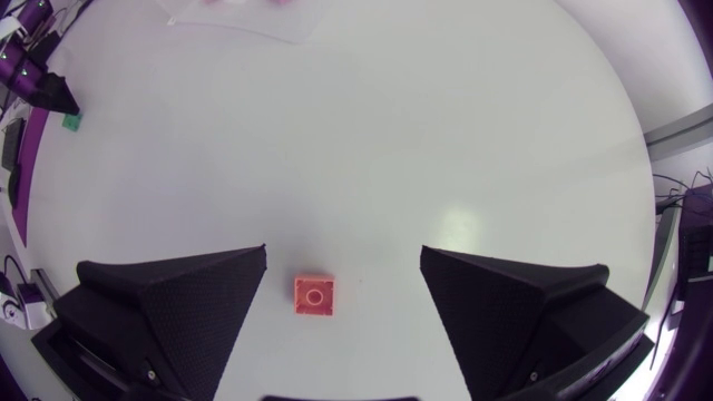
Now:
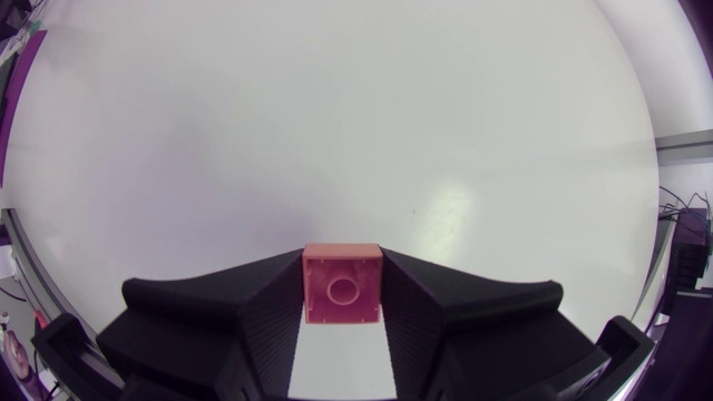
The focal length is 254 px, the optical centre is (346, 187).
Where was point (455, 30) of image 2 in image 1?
[393, 107]
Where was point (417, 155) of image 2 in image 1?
[359, 236]
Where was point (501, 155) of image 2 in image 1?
[442, 221]
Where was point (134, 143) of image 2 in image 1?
[148, 234]
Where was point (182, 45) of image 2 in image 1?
[170, 153]
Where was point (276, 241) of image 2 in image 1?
[260, 307]
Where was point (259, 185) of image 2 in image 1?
hidden
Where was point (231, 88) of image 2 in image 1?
[212, 194]
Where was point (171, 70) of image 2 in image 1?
[165, 176]
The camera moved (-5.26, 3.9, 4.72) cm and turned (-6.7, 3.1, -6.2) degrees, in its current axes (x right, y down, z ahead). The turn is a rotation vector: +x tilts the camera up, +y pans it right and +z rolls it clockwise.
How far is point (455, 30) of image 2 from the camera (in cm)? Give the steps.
Same point in image 1: (393, 107)
Lens distortion: too large to triangulate
Depth ≈ 17.6 cm
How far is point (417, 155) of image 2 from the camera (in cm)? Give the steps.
Same point in image 1: (359, 236)
Lens distortion: small
Without the rotation = (359, 236) rotated by (6.7, -3.1, 6.2) degrees = (341, 206)
Disparity in x = 341 − 417 = -76 px
Pixels from centre = 341 − 346 = -5 px
Depth = (focal length × move right − pixels from centre × move ahead) ÷ disparity = (254 × (-5.26) − (-5) × 4.72) ÷ (-76) = (-1336.04 − (-23.6)) ÷ (-76) = -1312.44 ÷ (-76) = 17.3 cm
